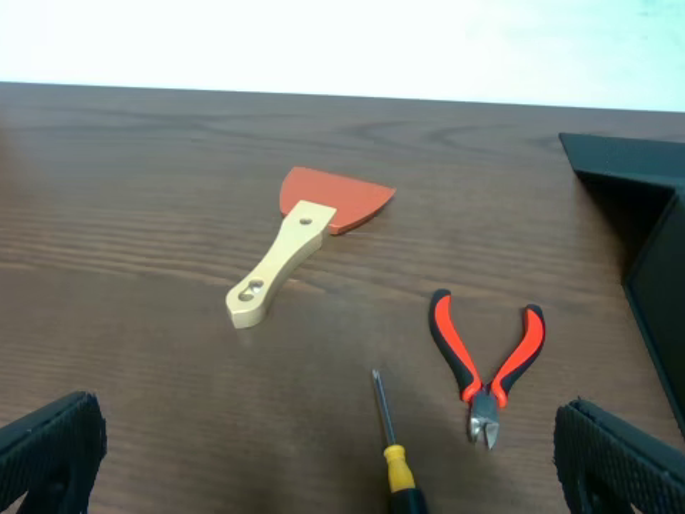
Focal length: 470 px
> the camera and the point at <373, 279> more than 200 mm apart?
yep
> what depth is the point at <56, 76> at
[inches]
24.6 in
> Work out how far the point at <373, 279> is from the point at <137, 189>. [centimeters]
24.4 cm
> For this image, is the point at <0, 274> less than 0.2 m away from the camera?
nope
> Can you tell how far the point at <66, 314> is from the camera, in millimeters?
308 mm
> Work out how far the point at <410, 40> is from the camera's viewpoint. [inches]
21.6 in
